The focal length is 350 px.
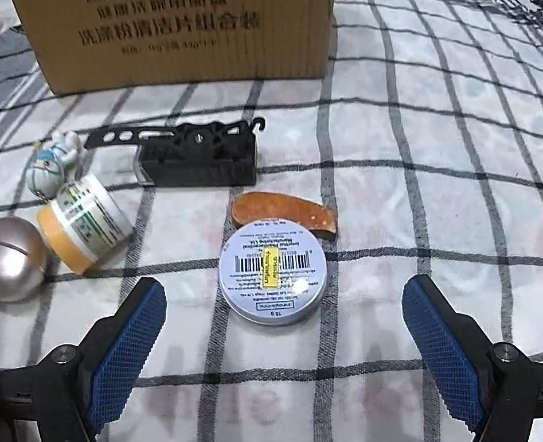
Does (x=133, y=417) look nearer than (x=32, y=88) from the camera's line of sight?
Yes

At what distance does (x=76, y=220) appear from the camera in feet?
0.492

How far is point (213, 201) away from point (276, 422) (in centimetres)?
12.0

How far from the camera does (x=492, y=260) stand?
0.169 metres

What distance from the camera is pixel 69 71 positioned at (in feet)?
0.750

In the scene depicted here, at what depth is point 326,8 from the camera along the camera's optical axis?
19.1cm

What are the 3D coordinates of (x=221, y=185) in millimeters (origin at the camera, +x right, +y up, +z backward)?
(-28, 20, -199)

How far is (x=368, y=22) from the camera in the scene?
0.296 metres

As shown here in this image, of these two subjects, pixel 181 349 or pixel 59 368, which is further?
pixel 181 349

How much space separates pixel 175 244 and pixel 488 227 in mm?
178

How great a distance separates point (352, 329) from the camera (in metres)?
0.157

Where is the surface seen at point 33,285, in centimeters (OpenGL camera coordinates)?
(-12.7, -3.8, -15.7)

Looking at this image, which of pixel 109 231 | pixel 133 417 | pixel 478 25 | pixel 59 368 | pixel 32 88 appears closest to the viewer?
pixel 59 368

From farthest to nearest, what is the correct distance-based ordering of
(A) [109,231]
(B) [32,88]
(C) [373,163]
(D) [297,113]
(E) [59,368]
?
(B) [32,88]
(D) [297,113]
(C) [373,163]
(A) [109,231]
(E) [59,368]

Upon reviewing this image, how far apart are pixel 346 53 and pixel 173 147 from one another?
17.4 cm

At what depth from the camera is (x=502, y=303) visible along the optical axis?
0.514 ft

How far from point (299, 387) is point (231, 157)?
0.392 ft

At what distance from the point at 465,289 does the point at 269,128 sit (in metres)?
0.153

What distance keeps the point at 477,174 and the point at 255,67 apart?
170 millimetres

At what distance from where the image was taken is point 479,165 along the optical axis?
0.204 meters

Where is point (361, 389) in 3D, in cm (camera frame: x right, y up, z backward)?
(3.9, -7.6, -14.3)

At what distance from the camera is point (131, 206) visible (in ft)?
0.643

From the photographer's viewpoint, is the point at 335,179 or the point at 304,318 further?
the point at 335,179
